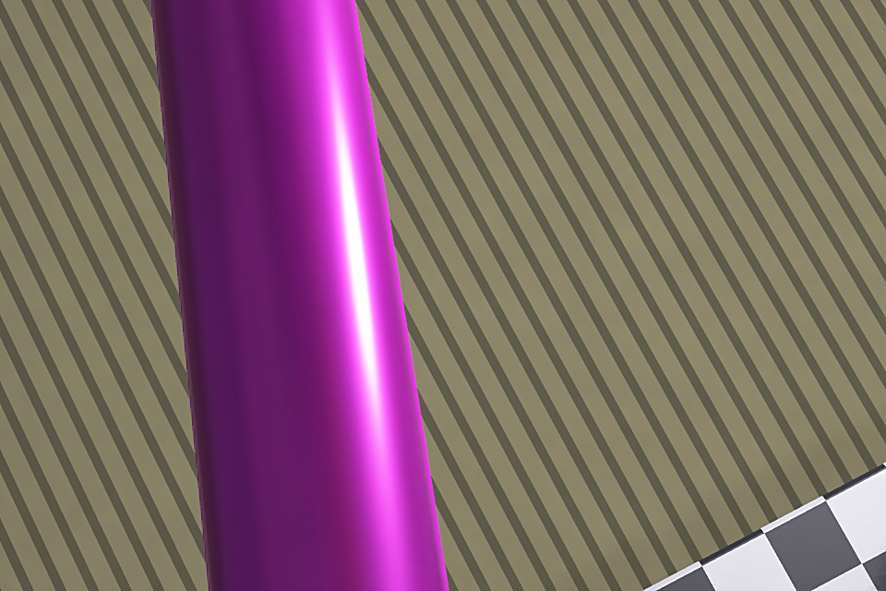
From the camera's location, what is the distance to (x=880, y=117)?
1826mm

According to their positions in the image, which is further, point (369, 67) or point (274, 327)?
point (369, 67)

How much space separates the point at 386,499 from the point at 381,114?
4.687ft

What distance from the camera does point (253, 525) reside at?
0.412 metres

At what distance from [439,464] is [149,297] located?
29.5cm

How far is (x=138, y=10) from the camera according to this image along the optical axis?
185.4 centimetres

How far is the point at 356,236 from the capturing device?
0.448 metres

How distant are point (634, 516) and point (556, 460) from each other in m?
0.082

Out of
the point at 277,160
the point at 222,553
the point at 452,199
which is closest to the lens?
the point at 222,553

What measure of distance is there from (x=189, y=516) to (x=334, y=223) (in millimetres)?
1321

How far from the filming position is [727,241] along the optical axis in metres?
1.797

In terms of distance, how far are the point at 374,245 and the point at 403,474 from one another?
2.23 inches

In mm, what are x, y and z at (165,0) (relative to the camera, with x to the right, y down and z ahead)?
(-66, -71, 486)

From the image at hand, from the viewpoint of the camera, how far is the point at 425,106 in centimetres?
183.0

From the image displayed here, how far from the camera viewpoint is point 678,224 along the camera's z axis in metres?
1.801

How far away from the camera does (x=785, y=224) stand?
5.909 feet

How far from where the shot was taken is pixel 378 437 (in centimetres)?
42.2

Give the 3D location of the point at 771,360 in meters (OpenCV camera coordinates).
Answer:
(0.286, 0.057, 1.770)

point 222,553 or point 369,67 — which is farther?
point 369,67

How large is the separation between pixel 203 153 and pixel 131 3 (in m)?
1.437

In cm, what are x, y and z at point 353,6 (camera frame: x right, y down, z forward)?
(-2.2, -7.0, 49.6)

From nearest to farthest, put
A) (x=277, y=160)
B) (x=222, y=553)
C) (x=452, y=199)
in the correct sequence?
(x=222, y=553), (x=277, y=160), (x=452, y=199)
